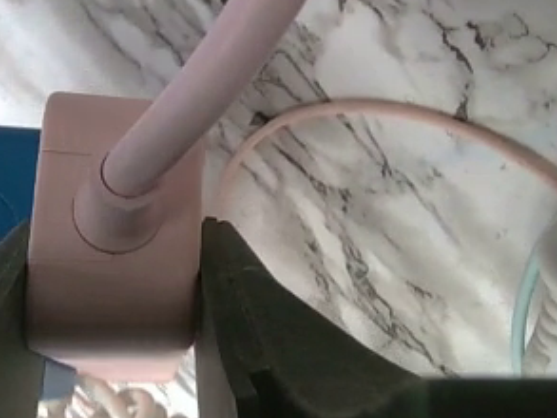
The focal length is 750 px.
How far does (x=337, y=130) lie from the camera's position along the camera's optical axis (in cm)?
20.8

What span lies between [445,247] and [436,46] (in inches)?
2.36

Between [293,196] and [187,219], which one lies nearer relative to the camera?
[187,219]

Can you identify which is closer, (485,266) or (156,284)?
(156,284)

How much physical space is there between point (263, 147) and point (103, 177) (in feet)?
0.411

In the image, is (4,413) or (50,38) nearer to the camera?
(4,413)

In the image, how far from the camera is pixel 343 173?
216 millimetres

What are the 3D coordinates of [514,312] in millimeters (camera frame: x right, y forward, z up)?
(60, 208, -26)

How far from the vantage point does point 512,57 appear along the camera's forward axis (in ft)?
0.543

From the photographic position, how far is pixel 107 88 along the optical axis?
0.260 metres

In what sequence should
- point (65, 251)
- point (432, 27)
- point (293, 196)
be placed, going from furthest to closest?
1. point (293, 196)
2. point (432, 27)
3. point (65, 251)

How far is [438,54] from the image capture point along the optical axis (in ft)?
0.575

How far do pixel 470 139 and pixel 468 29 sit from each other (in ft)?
0.094

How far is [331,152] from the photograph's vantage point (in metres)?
0.214

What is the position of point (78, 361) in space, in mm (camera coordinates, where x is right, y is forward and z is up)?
(-34, 125, -26)

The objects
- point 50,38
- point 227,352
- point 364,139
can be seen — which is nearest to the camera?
point 227,352

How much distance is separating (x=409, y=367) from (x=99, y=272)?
0.158 metres

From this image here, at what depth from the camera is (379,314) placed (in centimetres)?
24.5

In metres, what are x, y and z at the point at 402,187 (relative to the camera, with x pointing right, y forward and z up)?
(0.032, 0.207, 0.006)

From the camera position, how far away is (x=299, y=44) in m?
0.197

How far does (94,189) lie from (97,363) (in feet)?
0.110

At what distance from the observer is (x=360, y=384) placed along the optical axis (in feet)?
0.241

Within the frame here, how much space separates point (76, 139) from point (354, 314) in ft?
0.495
